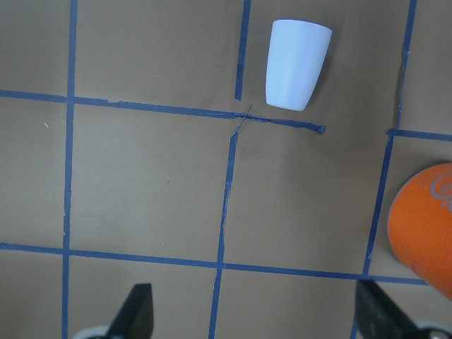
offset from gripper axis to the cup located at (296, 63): Right by 74 mm, up by 165 mm
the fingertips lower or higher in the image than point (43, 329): Higher
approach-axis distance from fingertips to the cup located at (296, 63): 274 mm
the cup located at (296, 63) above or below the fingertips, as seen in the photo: Above
